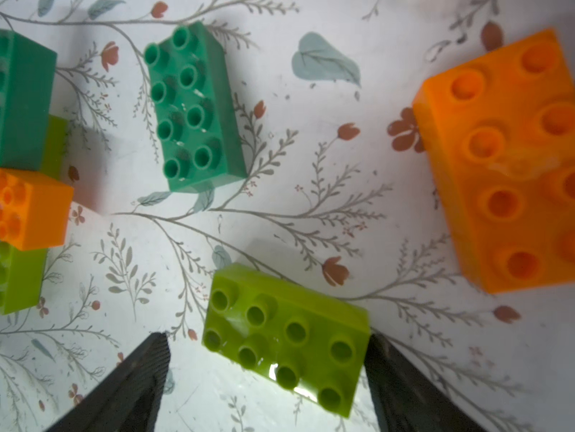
Suppose a toss meant for the long lime green brick @ [295, 335] hit the dark green lego brick @ [9, 75] instead. Did it go wide to the left or right of the target, as seen by the camera?

left

Pulling a blind down over this picture from the top, which disappears first: the dark green lego brick @ [9, 75] or the long lime green brick @ [295, 335]?

the dark green lego brick

If y grows downward from the top of the photo, does the long lime green brick @ [295, 335] have a smaller y than the dark green lego brick @ [9, 75]?

no

Which way should the wrist shift in the image, left or right, to go from hovering above the dark green lego brick @ [9, 75] to hovering above the long lime green brick @ [295, 335]?

right

